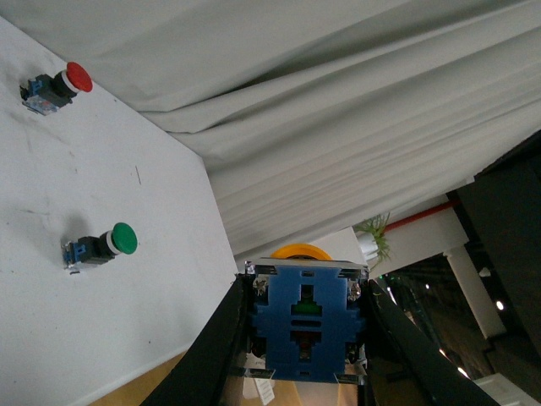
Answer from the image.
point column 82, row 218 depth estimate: 17.0 inches
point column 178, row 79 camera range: 24.1 inches
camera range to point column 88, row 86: 16.6 inches
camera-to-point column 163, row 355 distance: 19.0 inches
